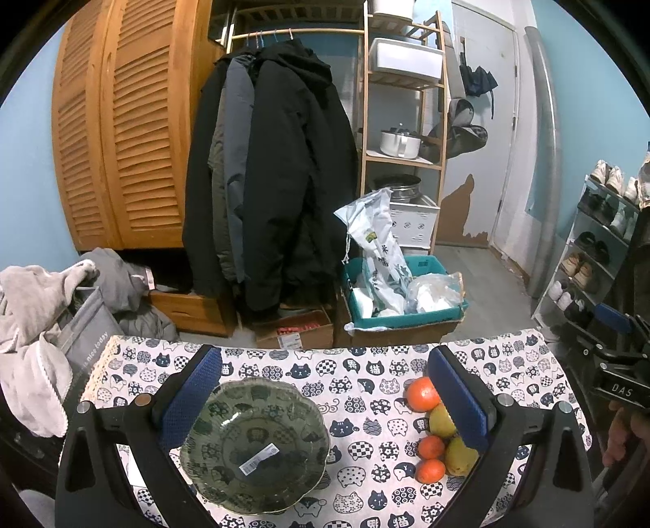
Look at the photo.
How far away from the viewer does the green bowl at (255, 444) sit?
337 mm

Which is more close to camera, the point at (308, 239) or the point at (425, 382)?
the point at (425, 382)

how far apart the point at (380, 221) and the point at (479, 118)
1389 mm

Range to the point at (254, 399)?
411 mm

Looking at this photo, what's the depth of the point at (146, 203)?
638 mm

From the camera's point of view, is the point at (479, 118) or the point at (380, 221) farther away?
the point at (479, 118)

